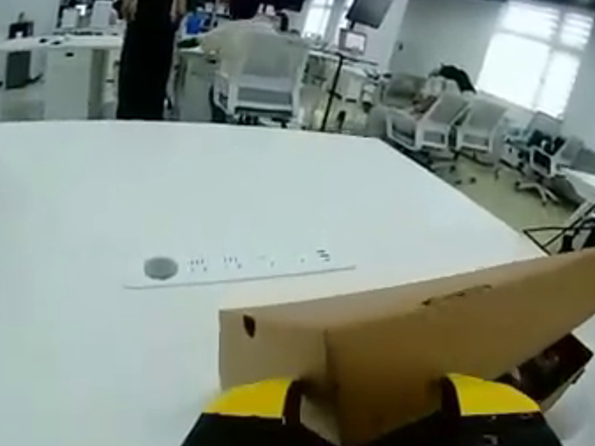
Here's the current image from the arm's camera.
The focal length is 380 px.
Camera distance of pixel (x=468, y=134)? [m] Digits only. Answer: 3.14
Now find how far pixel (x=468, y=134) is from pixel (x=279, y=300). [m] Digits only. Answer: 3.30
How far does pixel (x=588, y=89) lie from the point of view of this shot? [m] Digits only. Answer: 3.39
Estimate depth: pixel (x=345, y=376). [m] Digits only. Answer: 0.10
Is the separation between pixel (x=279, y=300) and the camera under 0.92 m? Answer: yes
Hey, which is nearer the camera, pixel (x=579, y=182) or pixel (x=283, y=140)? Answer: pixel (x=283, y=140)
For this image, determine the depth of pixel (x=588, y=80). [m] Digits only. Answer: 3.37
